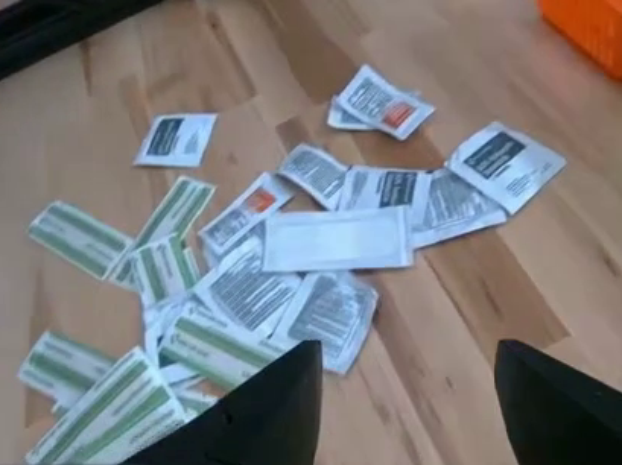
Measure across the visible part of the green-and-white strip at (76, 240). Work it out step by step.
Real size ≈ 3.3 cm
Edge pixels: (67, 258), (90, 217)
Size in pixels = √((90 - 67)² + (258 - 217)²) = 47 px
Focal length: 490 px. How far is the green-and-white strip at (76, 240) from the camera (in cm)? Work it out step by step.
Depth = focal length × real size / size in pixels = 490 × 3.3 / 47 = 34.4 cm
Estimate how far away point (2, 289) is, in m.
0.343
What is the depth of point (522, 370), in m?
0.090
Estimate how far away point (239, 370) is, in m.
0.278
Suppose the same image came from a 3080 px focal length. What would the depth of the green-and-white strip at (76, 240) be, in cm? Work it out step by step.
Depth = focal length × real size / size in pixels = 3080 × 3.3 / 47 = 216.3 cm
